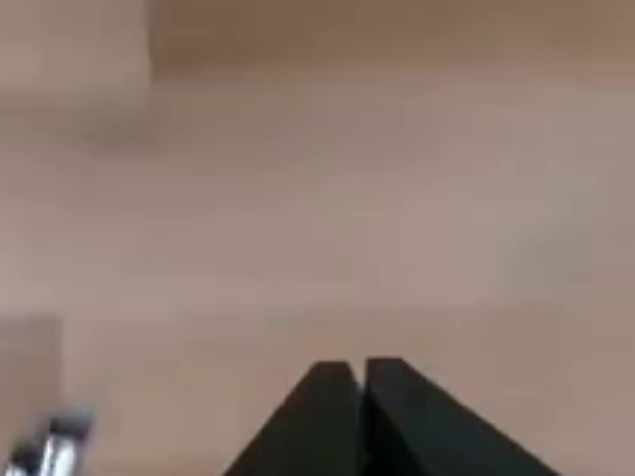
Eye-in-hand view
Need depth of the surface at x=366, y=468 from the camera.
The camera is 85 millimetres from the surface at x=366, y=468.
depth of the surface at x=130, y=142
Looks like 183 millimetres.
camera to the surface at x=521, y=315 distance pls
Roughly 184 millimetres.
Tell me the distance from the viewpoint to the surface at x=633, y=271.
184 millimetres or so.
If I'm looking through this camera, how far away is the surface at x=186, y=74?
About 183 millimetres.
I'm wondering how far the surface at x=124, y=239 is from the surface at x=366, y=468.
109 millimetres or so.
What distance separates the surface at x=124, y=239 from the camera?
Looks like 184 millimetres.
